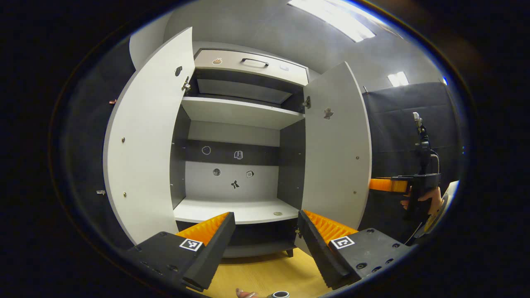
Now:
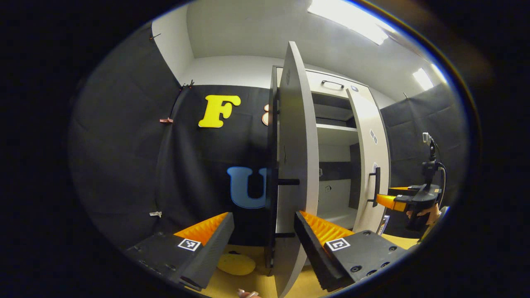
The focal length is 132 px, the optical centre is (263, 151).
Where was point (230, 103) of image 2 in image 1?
hidden
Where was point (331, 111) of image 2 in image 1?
[256, 91]
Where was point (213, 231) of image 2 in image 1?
on the gripper
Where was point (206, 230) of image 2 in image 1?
on the gripper
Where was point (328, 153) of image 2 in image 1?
[251, 136]
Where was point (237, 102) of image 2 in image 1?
hidden
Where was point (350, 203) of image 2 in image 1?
[279, 192]
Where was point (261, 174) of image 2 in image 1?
hidden
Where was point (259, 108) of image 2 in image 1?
hidden
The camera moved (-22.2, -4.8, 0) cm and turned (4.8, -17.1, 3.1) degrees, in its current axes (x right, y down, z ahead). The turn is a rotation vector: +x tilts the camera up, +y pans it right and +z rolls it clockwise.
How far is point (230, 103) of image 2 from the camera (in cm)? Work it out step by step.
Same point in image 1: hidden, so can't triangulate
Depth: about 86.3 cm
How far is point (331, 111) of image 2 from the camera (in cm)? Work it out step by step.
Same point in image 1: (256, 91)
Lens distortion: too large to triangulate
Depth: about 60.0 cm
